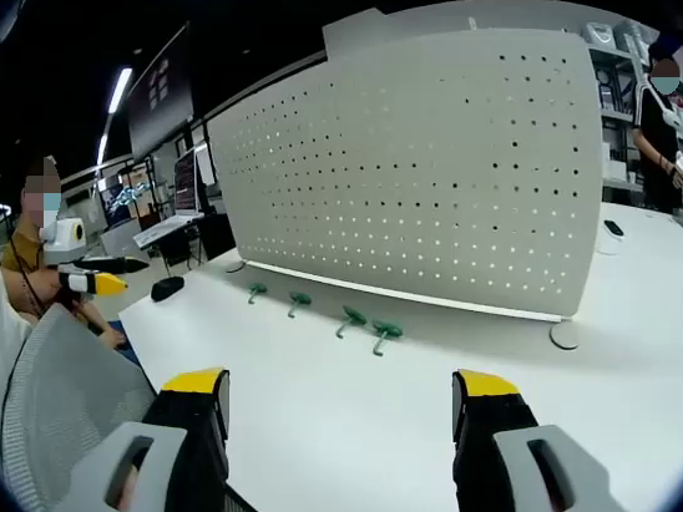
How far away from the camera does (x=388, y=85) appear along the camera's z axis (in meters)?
0.28

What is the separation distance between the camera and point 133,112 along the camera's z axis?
0.74 m

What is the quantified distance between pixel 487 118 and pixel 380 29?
2.92m

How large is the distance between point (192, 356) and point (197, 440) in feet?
1.16

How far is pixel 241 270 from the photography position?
61.3 centimetres

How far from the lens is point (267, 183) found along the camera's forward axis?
1.566 ft

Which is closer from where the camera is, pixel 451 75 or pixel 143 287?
pixel 451 75

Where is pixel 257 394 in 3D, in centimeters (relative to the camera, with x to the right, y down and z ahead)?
(-9.8, 16.4, 26.9)

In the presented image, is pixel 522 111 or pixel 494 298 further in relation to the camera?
pixel 494 298

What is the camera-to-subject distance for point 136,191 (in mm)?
3335

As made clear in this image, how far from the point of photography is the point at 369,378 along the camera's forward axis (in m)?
0.28

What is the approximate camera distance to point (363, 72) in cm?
28.7

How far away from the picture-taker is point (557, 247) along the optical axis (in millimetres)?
243

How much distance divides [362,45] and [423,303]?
9.804 ft

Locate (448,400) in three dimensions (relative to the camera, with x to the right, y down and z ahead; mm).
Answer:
(110, 149, 226)

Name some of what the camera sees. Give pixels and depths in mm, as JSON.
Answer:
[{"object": "board", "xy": [421, 168], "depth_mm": 309}]

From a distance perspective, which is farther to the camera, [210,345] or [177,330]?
[177,330]

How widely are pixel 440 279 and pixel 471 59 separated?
0.976 ft
